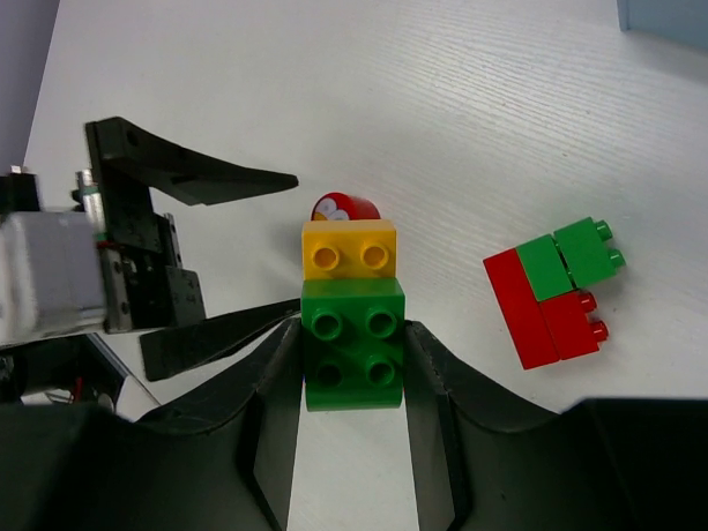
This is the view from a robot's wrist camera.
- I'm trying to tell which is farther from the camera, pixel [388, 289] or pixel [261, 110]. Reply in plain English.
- Pixel [261, 110] lies farther out.
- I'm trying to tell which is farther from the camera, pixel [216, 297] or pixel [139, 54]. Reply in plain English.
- Pixel [139, 54] lies farther out.
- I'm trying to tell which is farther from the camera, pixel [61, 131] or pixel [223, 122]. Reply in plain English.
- Pixel [61, 131] lies farther out.
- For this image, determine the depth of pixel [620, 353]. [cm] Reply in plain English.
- 24 cm.
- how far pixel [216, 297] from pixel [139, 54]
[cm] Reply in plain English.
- Around 28 cm, point to point.
